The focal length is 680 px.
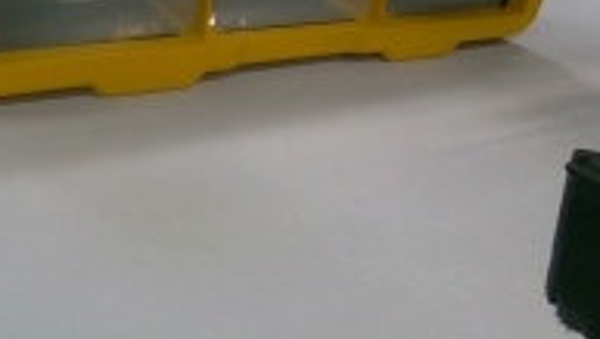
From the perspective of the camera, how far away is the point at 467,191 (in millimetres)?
325

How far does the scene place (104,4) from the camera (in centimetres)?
32.7

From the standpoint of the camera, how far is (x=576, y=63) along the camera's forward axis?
0.498 meters

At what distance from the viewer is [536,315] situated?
0.850 ft

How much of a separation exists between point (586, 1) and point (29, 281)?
56.8 centimetres

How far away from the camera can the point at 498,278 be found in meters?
0.274

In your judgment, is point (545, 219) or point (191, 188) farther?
point (545, 219)

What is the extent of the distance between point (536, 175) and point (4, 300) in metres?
0.252

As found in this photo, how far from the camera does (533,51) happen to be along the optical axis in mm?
505

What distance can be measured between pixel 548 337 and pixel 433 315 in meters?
0.038

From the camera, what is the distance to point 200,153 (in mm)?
308

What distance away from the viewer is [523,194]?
33.1 cm

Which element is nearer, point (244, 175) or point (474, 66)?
point (244, 175)

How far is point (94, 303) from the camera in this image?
0.706 ft

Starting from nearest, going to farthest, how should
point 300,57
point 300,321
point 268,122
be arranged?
point 300,321, point 268,122, point 300,57

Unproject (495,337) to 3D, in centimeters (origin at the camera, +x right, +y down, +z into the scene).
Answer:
(6.4, 5.6, 24.5)

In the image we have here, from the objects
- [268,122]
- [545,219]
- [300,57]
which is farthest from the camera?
[300,57]

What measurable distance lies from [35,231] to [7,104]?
0.102 meters

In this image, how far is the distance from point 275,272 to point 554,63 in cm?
31.9

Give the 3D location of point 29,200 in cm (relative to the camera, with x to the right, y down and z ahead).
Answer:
(-10.6, 1.3, 25.3)

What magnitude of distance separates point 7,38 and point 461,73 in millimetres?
279

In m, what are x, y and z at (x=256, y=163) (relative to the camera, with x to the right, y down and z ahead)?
(-0.021, -0.003, 0.311)

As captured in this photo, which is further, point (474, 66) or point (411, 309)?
point (474, 66)
